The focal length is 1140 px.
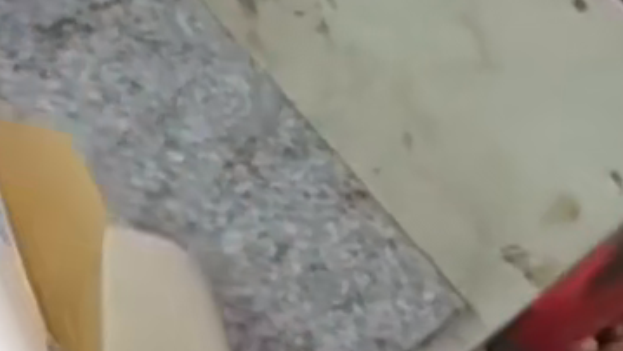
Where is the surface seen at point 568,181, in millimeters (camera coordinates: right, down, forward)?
(131, 3, 601)

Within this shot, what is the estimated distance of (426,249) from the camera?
584mm

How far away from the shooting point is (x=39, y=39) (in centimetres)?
58.3

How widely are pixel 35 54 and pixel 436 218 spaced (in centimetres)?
22.2

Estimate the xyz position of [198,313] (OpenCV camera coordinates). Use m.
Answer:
(-0.040, 0.049, 0.403)

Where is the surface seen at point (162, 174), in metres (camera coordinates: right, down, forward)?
(-0.074, 0.000, 0.557)

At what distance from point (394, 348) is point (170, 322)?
0.544ft

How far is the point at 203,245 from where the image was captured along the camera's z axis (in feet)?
1.78

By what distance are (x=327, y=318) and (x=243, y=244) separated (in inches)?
2.10

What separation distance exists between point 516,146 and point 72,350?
0.30 m

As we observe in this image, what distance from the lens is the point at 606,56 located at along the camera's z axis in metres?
0.63

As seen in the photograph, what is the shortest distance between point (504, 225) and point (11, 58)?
267mm

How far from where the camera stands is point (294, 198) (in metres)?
0.56

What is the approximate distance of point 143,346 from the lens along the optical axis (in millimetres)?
395

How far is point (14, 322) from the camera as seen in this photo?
373 millimetres

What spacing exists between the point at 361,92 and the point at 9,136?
10.48 inches

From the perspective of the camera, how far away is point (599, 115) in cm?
61.8

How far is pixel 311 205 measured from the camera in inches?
22.01
